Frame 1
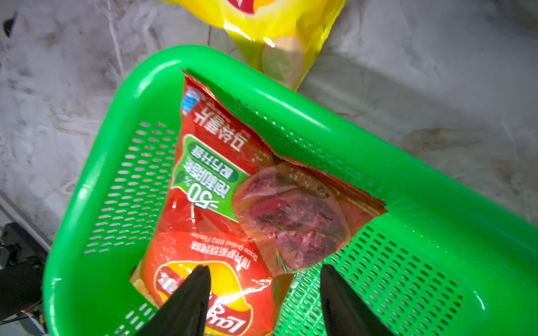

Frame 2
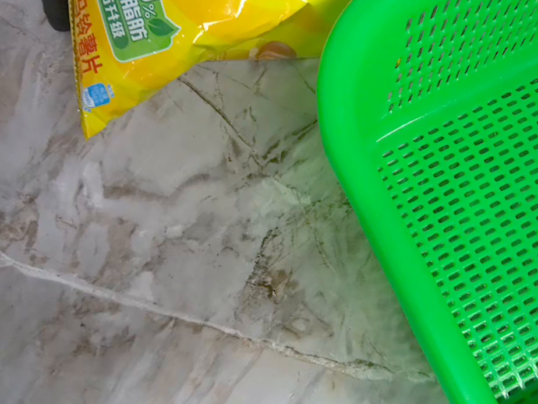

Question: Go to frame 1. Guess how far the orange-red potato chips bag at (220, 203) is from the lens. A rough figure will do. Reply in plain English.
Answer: The distance between the camera and the orange-red potato chips bag at (220, 203) comes out to 13 centimeters.

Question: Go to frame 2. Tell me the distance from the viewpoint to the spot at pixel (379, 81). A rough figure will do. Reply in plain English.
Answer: Relative to the camera, the spot at pixel (379, 81) sits at a depth of 21 centimeters.

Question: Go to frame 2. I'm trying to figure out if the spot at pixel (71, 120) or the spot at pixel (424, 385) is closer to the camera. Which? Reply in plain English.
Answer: Looking at the spot at pixel (71, 120) and the spot at pixel (424, 385), what sits nearer the lens is the spot at pixel (424, 385).

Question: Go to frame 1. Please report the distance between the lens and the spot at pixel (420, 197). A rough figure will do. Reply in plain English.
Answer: From the lens, the spot at pixel (420, 197) is about 10 centimeters away.

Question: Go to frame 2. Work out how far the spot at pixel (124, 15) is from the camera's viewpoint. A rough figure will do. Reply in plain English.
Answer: The spot at pixel (124, 15) has a depth from the camera of 21 centimeters.

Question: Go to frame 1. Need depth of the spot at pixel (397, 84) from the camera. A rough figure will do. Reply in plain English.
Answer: Seen from the camera, the spot at pixel (397, 84) lies at a depth of 18 centimeters.

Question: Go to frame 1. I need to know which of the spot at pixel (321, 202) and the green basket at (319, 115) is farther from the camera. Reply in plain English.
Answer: Of the spot at pixel (321, 202) and the green basket at (319, 115), the one sitting further away is the spot at pixel (321, 202).

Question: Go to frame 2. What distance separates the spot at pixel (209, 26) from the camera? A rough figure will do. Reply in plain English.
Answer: Relative to the camera, the spot at pixel (209, 26) sits at a depth of 21 centimeters.

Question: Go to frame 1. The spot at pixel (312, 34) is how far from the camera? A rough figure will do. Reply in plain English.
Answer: The z-distance from the camera to the spot at pixel (312, 34) is 16 centimeters.

